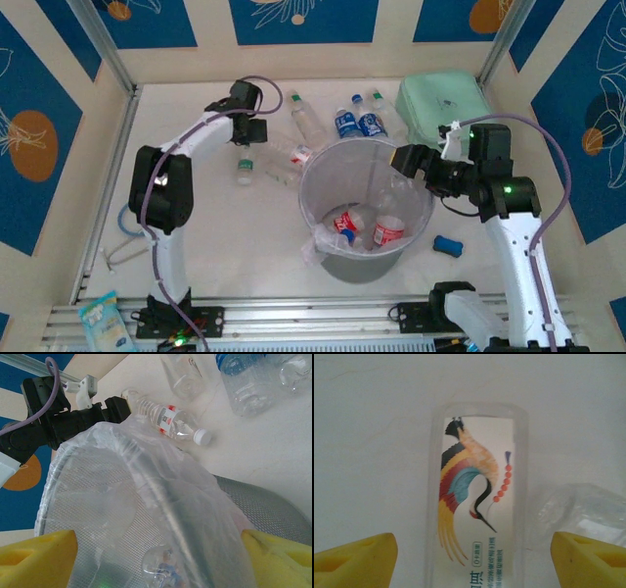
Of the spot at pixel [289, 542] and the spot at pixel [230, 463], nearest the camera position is the spot at pixel [289, 542].
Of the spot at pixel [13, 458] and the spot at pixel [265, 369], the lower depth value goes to the spot at pixel [265, 369].
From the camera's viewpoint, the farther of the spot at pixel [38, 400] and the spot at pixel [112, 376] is the spot at pixel [112, 376].
